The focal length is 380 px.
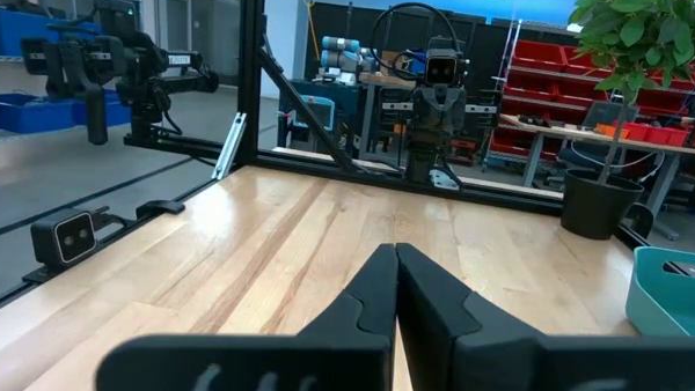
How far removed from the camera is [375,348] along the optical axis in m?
0.035

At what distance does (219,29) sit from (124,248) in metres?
5.130

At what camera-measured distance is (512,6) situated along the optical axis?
426.1cm

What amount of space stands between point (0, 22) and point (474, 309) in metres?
3.533

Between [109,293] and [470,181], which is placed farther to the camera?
[470,181]

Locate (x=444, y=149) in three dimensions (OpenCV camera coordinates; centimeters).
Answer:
(19.1, -9.0, 73.4)

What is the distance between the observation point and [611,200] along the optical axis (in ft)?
1.941

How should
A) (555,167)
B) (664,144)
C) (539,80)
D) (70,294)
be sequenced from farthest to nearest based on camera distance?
(539,80), (555,167), (664,144), (70,294)

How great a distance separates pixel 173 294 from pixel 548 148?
395.2 centimetres

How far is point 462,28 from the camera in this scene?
4387 millimetres

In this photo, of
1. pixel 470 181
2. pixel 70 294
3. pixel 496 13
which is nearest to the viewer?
pixel 70 294

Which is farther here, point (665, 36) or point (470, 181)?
point (470, 181)

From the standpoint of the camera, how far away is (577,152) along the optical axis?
341.3cm

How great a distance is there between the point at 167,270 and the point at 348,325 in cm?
40.1

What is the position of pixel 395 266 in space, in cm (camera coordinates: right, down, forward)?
(1.1, 1.7, 8.7)

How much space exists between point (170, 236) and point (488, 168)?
380.8cm

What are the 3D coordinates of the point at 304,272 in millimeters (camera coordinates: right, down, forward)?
(-50, 89, 433)

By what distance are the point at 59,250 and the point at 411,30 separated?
4.601 m

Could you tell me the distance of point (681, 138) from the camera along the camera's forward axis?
2.815m

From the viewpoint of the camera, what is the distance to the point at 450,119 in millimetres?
545

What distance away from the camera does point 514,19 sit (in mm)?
4262

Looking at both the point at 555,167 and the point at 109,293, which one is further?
the point at 555,167

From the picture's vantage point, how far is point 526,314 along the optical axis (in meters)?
0.406
